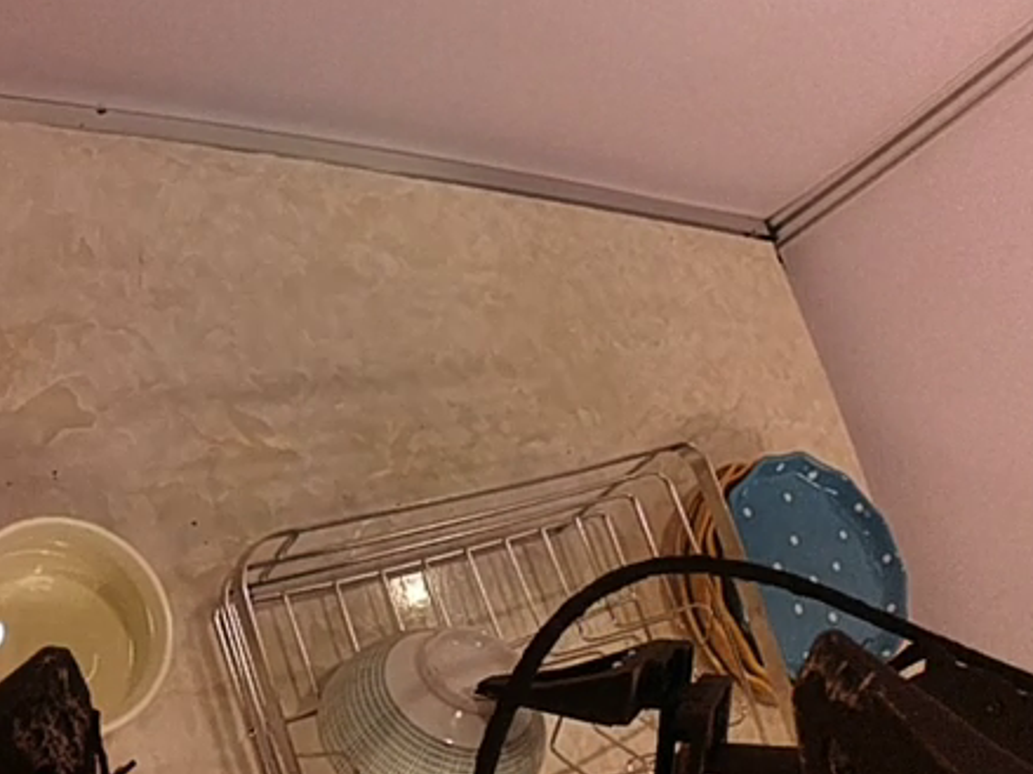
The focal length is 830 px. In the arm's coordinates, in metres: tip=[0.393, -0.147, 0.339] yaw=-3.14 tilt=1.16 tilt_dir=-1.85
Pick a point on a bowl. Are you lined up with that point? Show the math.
Bowl: pixel (405, 718)
Where the gripper would land if lowered straight down: (71, 751)
Error right in the image ≈ 0.123 m
Error up in the image ≈ 0.024 m
Image right, in the arm's axes = (cos(yaw), sin(yaw)) = (cos(-3.14), sin(-3.14)) = (-1.000, -0.002)
Image up, in the arm's axes = (-sin(yaw), cos(yaw)) = (0.002, -1.000)
Move = error right × image right + error up × image up = 0.123 × (-1.000, -0.002) + 0.024 × (0.002, -1.000) = (-0.123, -0.024) m
Goal = tip + move = (0.393, -0.147) + (-0.123, -0.024) = (0.270, -0.171) m
Distance to move = √((-0.123)² + (-0.024)²) = 0.125 m
Lined up (within 0.02 m)? 0.125 ≥ 0.02, so no
